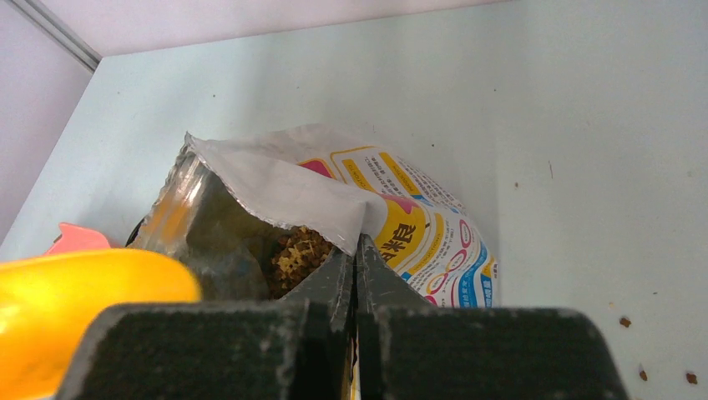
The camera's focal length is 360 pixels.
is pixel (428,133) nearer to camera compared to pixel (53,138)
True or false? true
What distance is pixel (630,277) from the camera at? 36.9 cm
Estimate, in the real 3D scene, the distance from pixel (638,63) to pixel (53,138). 102.5 cm
